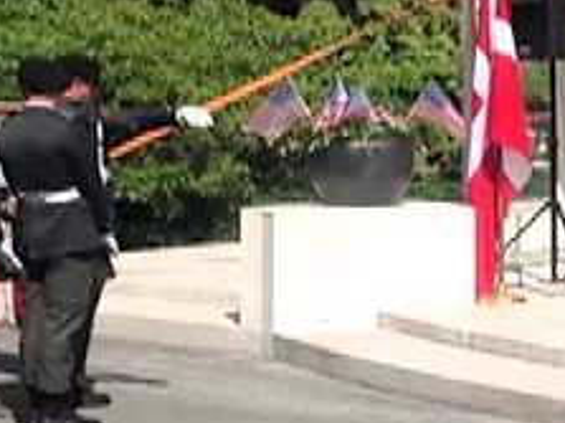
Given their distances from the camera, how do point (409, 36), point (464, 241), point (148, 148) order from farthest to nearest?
point (409, 36), point (148, 148), point (464, 241)

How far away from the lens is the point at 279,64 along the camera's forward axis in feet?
53.2

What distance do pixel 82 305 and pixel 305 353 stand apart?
2039 millimetres

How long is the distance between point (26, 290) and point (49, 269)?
0.25 m

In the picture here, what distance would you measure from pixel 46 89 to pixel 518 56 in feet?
11.3

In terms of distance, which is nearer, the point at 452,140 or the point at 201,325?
the point at 201,325

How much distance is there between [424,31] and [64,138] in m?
13.8

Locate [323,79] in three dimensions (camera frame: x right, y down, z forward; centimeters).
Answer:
(37, -120, 1743)

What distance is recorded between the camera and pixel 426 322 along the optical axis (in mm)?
10192

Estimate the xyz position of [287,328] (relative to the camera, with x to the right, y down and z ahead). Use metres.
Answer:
(0.03, 0.64, 10.54)

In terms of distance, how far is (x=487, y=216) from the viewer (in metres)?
10.7

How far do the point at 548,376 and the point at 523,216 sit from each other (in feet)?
10.8

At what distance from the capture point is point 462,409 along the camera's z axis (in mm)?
8865

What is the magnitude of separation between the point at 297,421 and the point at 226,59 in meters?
7.06

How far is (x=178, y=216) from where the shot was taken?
609 inches

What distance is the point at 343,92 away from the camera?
11314 millimetres

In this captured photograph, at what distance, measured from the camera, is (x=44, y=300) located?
841 cm

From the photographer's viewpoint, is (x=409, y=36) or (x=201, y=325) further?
(x=409, y=36)

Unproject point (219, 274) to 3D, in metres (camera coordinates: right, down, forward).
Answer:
(-0.42, 0.43, 12.95)

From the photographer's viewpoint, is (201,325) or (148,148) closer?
(201,325)

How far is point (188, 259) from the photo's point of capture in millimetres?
13995

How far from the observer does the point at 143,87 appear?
1462 centimetres

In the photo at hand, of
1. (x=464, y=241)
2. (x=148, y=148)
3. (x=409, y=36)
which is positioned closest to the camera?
(x=464, y=241)
